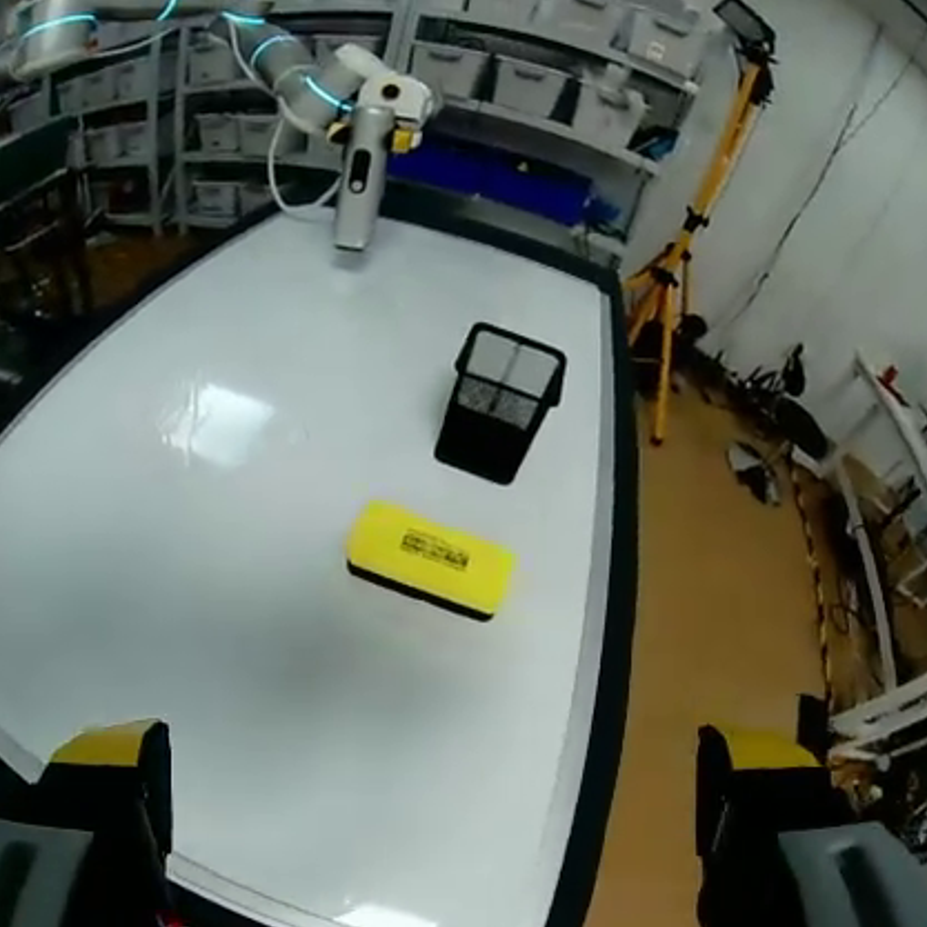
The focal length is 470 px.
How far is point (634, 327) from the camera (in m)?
1.676
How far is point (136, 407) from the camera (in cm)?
36.6
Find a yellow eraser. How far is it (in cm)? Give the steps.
Position in the image: (405, 552)
Opposite edges: (351, 530), (505, 589)
Apparent size = sqrt((505 - 351)^2 + (589 - 530)^2) = 165 px
Actual size ≈ 11.1 cm
Distance from the camera = focal length * actual size / apparent size = 470 * 11.1 / 165 = 31.6 cm
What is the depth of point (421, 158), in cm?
149.8
